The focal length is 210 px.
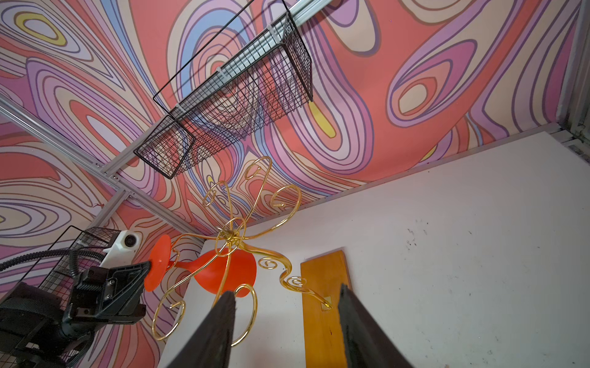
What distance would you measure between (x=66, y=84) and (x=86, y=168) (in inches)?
10.66

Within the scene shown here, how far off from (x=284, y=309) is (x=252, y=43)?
1.885ft

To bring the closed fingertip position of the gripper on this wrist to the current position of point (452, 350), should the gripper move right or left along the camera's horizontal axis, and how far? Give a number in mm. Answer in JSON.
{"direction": "right", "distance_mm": 272}

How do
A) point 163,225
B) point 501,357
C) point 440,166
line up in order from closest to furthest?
point 501,357
point 440,166
point 163,225

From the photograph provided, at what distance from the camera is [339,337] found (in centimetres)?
40.6

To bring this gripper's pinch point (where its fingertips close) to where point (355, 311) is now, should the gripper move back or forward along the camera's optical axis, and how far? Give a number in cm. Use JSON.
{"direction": "back", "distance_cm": 1.9}

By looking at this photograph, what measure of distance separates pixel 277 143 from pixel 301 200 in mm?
203

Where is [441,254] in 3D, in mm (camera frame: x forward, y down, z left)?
(411, 132, -318)

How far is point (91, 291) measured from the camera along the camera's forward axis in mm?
314

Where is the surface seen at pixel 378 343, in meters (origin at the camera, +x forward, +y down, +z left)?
(0.062, 0.045, -0.029)

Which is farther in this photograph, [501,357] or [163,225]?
[163,225]

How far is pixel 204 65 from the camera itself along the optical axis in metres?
0.483

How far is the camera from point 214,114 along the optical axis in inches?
22.08

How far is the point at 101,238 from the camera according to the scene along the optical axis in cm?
67.9

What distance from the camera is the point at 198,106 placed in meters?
0.532

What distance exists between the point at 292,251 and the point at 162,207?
1.952 ft

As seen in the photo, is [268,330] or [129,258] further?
[268,330]

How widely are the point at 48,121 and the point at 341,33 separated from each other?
2.875ft

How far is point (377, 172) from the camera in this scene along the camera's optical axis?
0.610m

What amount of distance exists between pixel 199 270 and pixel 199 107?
39.0 cm

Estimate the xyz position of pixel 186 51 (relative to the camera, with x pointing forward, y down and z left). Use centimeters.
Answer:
(46.8, -28.3, 21.7)

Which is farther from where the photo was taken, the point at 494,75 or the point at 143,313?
the point at 494,75

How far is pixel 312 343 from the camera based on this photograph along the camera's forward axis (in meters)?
0.426

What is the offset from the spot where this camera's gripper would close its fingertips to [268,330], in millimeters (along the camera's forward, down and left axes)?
(423, 296, 34)

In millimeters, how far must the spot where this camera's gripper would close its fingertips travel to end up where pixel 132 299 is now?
336

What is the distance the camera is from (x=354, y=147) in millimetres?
571

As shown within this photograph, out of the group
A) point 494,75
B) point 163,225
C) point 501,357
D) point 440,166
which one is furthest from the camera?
point 163,225
